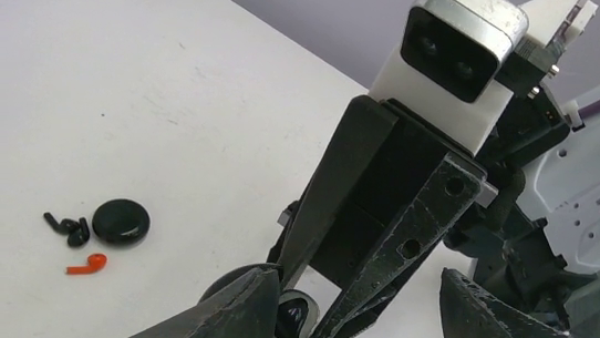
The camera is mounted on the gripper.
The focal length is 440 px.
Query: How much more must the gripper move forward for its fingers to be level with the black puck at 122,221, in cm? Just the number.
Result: 17.9
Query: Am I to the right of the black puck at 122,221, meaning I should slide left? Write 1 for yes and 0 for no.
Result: 1
